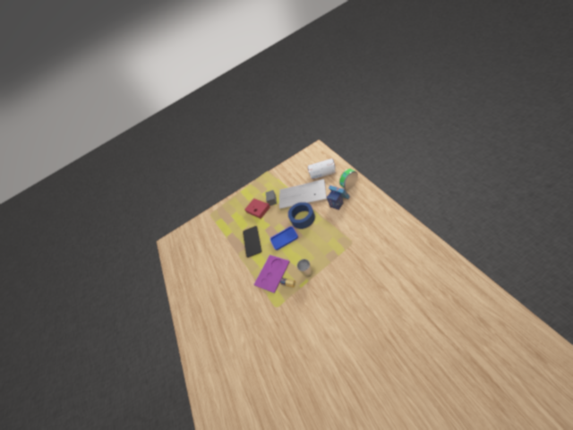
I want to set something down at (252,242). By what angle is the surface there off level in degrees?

0

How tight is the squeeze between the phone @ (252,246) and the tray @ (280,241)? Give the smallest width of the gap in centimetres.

4.5

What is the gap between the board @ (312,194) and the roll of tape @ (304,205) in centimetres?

1.6

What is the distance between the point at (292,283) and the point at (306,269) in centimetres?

8.1

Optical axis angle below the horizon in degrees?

48

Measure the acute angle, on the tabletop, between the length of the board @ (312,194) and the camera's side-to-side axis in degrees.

0

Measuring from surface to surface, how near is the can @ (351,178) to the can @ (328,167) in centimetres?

7.5

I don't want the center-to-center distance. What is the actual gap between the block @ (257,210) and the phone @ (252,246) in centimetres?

3.9

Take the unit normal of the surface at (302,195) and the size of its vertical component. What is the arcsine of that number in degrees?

88

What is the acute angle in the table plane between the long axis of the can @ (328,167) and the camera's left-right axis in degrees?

4

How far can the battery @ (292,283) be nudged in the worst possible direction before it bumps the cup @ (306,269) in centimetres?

3.4

